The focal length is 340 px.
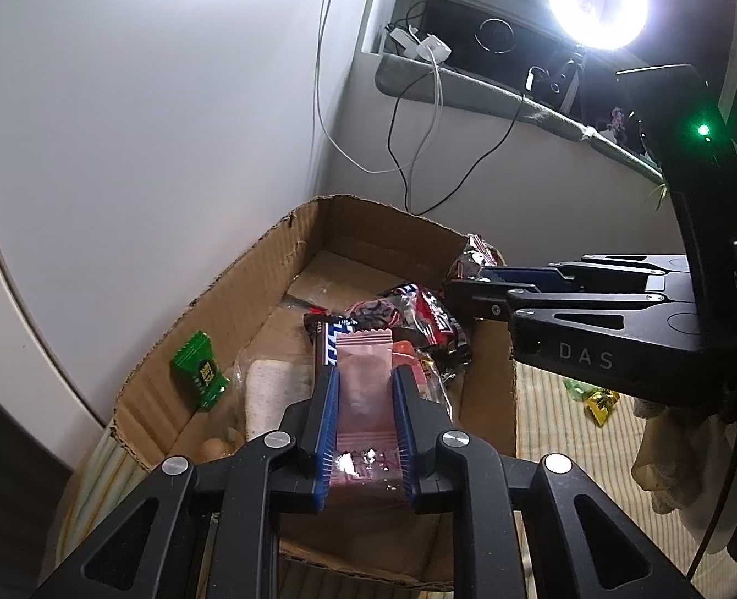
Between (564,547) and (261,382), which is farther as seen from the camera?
(261,382)

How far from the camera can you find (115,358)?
17.4 cm

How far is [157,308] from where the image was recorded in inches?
8.57

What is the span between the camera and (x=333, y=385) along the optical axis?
10.9 centimetres

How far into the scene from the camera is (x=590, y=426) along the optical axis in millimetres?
232

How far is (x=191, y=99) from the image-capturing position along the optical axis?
6.87 inches

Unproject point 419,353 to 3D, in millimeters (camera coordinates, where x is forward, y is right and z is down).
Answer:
(203, 31, 33)

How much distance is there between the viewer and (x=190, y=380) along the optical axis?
162mm

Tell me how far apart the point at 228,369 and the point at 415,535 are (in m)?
0.151

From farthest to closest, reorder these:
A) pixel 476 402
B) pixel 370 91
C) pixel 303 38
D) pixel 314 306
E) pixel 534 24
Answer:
pixel 534 24, pixel 370 91, pixel 303 38, pixel 314 306, pixel 476 402

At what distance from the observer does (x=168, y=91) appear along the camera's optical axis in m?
0.148

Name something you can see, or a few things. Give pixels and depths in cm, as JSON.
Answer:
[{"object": "green packet", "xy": [200, 371], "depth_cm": 16.5}, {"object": "pink snack packet", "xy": [364, 390], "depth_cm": 12.0}, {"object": "cardboard box", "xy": [273, 275], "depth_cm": 24.2}, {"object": "yellow-green candy wrapper", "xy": [595, 401], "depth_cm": 24.5}, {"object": "windowsill", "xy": [482, 88], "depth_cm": 50.7}]

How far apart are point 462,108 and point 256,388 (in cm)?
59.4

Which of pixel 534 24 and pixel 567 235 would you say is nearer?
pixel 567 235

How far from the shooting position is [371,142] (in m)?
0.612

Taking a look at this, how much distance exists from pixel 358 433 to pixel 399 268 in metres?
0.220

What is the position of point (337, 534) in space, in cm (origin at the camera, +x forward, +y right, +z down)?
(14.3, -1.5, 12.1)

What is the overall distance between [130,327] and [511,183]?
66.8 cm
